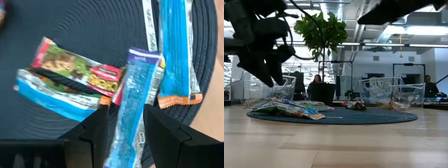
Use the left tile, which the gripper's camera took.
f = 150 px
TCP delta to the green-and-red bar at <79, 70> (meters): left 0.048; up 0.013; forward 0.070
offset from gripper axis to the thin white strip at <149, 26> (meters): right 0.032; up 0.060
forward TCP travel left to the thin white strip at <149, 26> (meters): 0.093
